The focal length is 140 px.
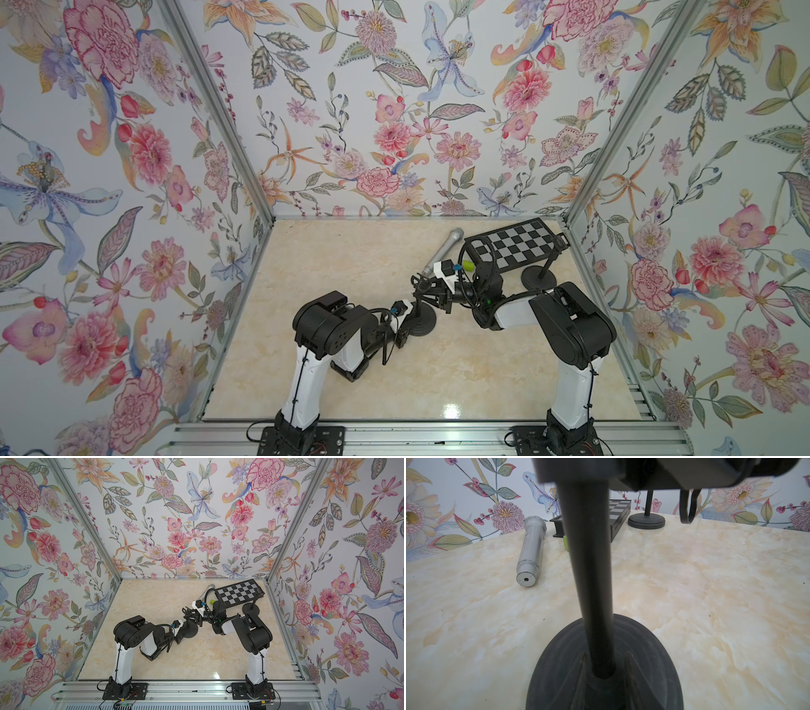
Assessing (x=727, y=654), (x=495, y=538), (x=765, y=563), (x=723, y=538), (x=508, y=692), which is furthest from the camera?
(x=495, y=538)

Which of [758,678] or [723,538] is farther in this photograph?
[723,538]

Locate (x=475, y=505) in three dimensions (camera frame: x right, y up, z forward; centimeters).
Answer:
(-33.3, 18.1, 36.0)

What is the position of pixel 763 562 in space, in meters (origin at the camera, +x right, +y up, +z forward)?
(0.291, 0.032, 0.261)

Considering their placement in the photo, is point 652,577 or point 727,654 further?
point 652,577

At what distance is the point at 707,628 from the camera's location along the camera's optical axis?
6.13 inches

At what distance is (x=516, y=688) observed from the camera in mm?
115

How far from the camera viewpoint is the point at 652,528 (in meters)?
0.404

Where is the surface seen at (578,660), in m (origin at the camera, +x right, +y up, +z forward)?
(-0.017, -0.045, 0.084)

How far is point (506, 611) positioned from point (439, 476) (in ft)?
1.162

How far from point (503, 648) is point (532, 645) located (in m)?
0.029

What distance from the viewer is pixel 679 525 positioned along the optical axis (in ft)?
1.396

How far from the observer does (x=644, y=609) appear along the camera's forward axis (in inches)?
7.02

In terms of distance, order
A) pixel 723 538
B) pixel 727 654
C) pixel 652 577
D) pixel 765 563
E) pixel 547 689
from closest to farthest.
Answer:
pixel 547 689
pixel 727 654
pixel 652 577
pixel 765 563
pixel 723 538

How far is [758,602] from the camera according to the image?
7.27 inches

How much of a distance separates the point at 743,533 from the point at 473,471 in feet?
2.277

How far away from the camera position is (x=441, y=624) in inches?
6.50

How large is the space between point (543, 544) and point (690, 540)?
0.357 meters

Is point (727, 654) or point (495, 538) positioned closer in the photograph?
point (727, 654)

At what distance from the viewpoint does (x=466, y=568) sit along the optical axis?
262 millimetres

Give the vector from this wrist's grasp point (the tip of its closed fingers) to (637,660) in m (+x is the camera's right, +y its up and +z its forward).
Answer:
(0.022, -0.003, 0.005)

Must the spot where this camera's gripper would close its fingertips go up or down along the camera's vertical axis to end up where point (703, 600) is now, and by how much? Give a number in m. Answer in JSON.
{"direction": "up", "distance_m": 0.026}

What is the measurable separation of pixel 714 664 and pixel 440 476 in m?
0.556

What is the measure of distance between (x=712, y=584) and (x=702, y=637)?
104 millimetres

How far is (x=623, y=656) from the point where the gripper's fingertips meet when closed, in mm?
14

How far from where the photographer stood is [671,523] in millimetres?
441

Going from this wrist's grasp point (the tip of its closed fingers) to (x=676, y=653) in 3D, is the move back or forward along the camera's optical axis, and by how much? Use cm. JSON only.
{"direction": "forward", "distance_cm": 4.0}
